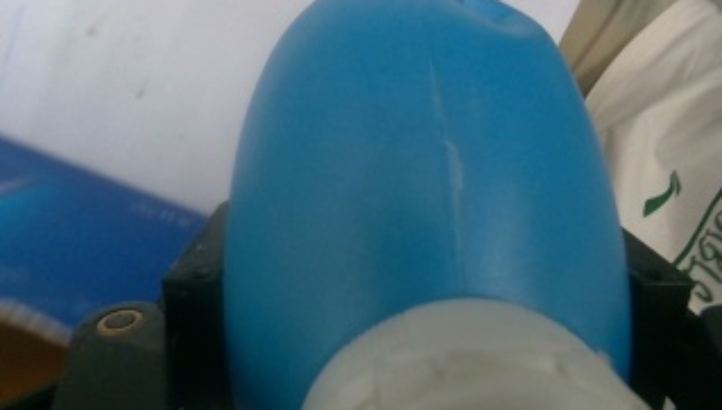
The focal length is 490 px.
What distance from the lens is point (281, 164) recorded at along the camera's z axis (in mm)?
77

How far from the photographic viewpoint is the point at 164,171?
305 mm

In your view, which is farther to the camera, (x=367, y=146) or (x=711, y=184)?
(x=711, y=184)

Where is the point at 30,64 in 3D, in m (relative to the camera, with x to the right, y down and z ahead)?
(-0.195, -0.083, 0.284)

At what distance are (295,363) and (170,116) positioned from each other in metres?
0.26

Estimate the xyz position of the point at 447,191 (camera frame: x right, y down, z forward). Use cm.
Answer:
(1.2, -0.2, 7.0)

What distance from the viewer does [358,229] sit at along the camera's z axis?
70 mm

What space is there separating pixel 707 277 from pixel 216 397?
1.319 ft

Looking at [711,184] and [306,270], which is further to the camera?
[711,184]

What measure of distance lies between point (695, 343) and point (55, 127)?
32.9cm

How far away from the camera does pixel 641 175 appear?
0.43m

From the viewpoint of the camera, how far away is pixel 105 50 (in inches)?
11.24

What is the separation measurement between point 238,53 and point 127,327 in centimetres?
24.9

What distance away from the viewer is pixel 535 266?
0.231 feet

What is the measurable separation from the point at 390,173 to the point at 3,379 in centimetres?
26.7

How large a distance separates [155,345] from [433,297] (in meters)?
0.04

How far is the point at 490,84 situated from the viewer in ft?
0.25

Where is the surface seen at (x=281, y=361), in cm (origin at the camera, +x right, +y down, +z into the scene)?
(-1.1, 2.2, 7.1)

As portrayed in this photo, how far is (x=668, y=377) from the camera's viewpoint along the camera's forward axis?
0.08 m

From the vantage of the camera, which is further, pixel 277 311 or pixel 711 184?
pixel 711 184

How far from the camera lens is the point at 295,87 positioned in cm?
8.1
